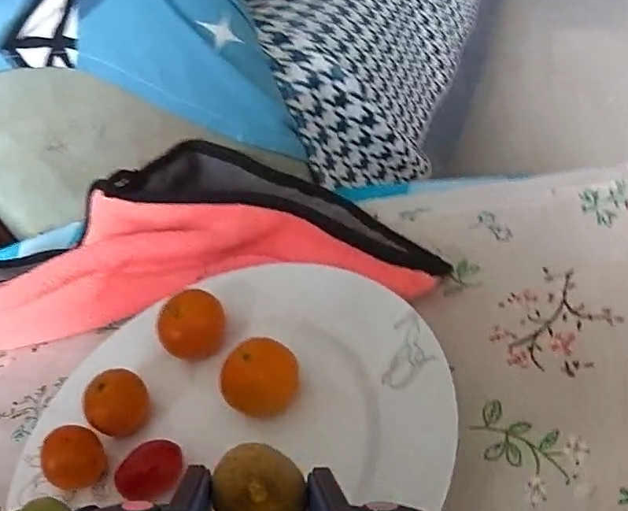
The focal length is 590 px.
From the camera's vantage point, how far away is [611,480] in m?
0.174

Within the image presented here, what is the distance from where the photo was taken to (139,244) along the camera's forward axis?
33.2 cm

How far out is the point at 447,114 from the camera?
2.470ft

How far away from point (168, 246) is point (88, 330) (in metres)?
0.076

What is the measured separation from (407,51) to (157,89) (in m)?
0.372

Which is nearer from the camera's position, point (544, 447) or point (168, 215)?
point (544, 447)

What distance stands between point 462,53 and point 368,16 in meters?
0.339

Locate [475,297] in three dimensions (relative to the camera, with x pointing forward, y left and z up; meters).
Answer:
(0.257, -0.073, -0.017)

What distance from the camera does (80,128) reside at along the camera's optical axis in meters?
0.404

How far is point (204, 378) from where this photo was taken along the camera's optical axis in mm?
267

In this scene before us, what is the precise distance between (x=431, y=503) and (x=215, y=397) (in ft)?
0.391

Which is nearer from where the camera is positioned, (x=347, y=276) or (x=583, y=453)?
(x=583, y=453)

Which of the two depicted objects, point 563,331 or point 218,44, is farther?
point 218,44

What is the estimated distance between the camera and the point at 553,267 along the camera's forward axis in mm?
254

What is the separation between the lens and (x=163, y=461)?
22.0cm

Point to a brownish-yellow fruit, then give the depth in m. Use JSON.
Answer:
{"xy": [260, 505], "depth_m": 0.121}

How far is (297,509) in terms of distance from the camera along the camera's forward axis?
12.3 centimetres

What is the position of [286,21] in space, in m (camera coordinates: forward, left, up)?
(0.460, 0.019, 0.195)
